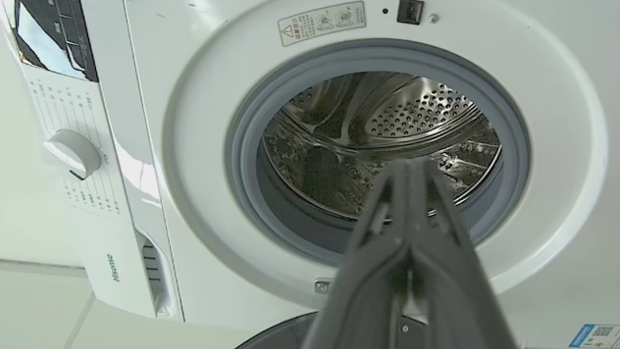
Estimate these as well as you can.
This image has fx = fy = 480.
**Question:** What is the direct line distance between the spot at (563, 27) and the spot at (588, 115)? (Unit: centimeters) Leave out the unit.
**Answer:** 11.9

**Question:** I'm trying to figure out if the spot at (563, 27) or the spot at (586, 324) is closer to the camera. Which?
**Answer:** spot at (563, 27)

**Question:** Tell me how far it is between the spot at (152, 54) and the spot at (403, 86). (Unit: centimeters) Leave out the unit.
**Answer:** 51.4

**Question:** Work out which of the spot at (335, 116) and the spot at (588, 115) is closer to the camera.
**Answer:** spot at (588, 115)

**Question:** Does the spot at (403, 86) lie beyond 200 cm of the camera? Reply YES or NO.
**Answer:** NO

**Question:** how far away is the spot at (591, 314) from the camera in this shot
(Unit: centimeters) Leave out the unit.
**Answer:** 65.4

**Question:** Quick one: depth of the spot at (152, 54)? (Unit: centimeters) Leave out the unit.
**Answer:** 47.0

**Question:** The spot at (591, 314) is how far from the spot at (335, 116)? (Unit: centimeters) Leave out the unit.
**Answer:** 56.6

